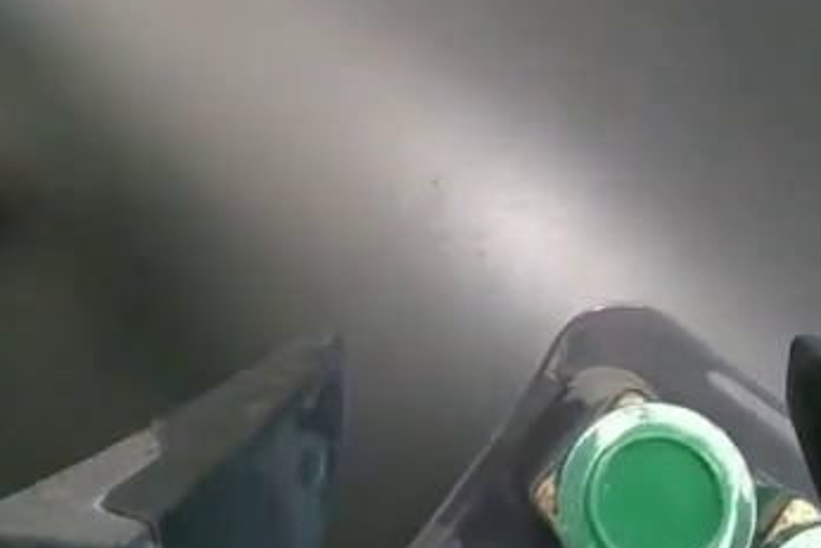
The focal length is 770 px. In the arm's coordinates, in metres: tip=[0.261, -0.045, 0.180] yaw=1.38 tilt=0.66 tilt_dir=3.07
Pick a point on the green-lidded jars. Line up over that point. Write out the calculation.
Green-lidded jars: at (648, 496)
Spot straight below the gripper: (577, 426)
Gap right in the picture ~ 0.016 m
Gap up in the picture ~ -0.020 m
Picture right, in the arm's axes = (cos(yaw), sin(yaw)) = (cos(1.38), sin(1.38)) = (0.190, 0.982)
Picture up, in the arm's axes = (-sin(yaw), cos(yaw)) = (-0.982, 0.190)
Move = gap right * picture right + gap up * picture up = 0.016 * (0.190, 0.982) + (-0.020) * (-0.982, 0.190) = (0.023, 0.012) m
Target = tip + move = (0.261, -0.045) + (0.023, 0.012) = (0.284, -0.033) m
Distance to move = sqrt(0.023**2 + 0.012**2) = 0.026 m
Lined up before moving (within 0.02 m)? 0.026 >= 0.02, so no
